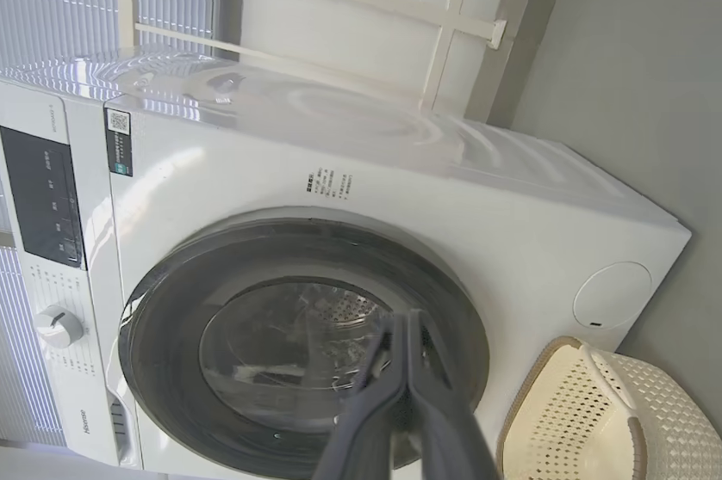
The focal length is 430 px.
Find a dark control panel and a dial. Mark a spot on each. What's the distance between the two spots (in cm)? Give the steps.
Dark control panel: at (41, 196), depth ≈ 44.7 cm
Dial: at (58, 324), depth ≈ 51.7 cm
Gap in the image plane ≈ 15.4 cm
Depth gap = 51.7 - 44.7 = 7.0 cm
Straight-line distance = √(gap in the image plane² + depth gap²) = √(15.4² + 7.0²) = 16.9 cm
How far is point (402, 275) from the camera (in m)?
0.453
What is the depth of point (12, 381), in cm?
161.9
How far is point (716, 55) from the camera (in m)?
0.538
